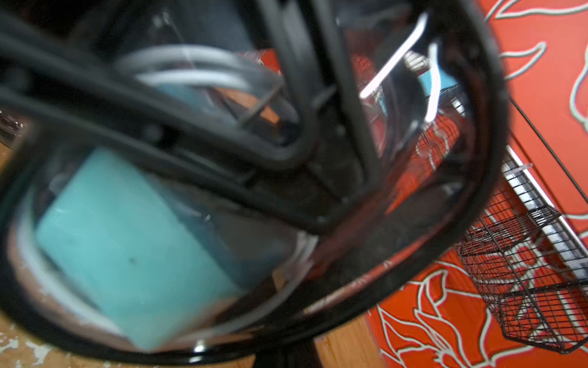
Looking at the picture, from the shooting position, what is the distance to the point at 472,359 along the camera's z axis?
1.614ft

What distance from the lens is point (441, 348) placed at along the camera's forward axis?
0.524 m

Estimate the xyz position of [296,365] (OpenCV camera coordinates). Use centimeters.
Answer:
(0.0, 4.6, 6.5)

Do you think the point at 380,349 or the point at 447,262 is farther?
the point at 380,349

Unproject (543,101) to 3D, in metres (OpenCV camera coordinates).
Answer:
(0.414, -0.129, 0.393)

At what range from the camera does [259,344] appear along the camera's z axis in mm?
75

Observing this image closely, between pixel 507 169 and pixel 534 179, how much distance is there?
3.6 cm

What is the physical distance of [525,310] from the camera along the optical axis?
0.428m

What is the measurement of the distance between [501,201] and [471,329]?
0.250 m

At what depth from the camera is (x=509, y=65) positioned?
1.359ft

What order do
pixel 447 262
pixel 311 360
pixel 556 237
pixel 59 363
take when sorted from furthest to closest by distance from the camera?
pixel 447 262 → pixel 556 237 → pixel 59 363 → pixel 311 360

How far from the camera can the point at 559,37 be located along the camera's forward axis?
37.6 cm

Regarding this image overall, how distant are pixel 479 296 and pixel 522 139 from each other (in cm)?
28.6

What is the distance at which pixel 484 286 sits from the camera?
1.525 feet

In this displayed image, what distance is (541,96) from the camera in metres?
0.394

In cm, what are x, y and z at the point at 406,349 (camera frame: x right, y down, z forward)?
(26.2, 35.7, 56.6)

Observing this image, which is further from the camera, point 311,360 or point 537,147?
point 537,147

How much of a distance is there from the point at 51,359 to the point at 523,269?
2.178 feet

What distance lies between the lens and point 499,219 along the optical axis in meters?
0.438

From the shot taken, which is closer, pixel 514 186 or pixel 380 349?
pixel 514 186

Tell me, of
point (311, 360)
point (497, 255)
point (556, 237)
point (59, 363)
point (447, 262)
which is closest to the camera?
point (311, 360)

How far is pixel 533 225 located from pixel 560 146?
0.127 meters

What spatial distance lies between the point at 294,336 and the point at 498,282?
1.796ft
